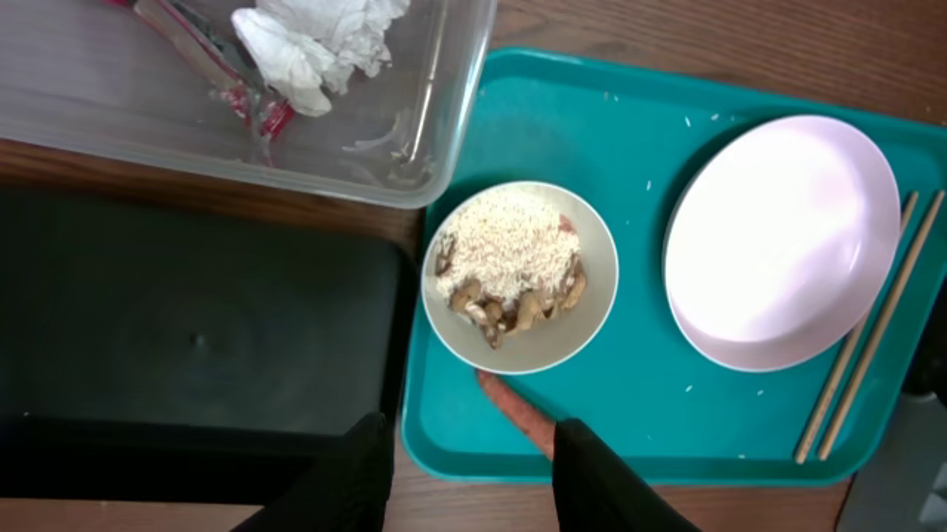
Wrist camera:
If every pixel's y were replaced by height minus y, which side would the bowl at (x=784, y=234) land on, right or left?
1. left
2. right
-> 2
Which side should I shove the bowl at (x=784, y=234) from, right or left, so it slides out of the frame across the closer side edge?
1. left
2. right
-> 1
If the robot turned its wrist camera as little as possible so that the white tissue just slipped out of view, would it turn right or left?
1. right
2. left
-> 1
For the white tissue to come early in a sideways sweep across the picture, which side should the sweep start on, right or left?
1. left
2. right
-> 1
